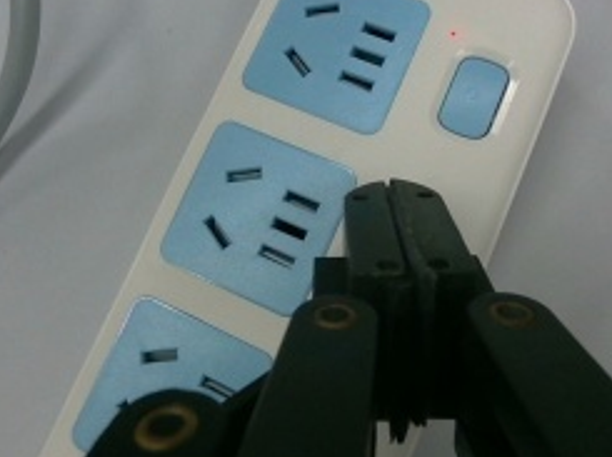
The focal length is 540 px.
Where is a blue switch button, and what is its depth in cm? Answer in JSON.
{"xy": [470, 98], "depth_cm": 11.6}
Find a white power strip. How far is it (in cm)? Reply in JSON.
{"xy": [403, 116], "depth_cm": 11.7}
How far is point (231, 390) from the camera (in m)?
0.111
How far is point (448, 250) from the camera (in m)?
0.080
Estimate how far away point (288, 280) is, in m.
0.113
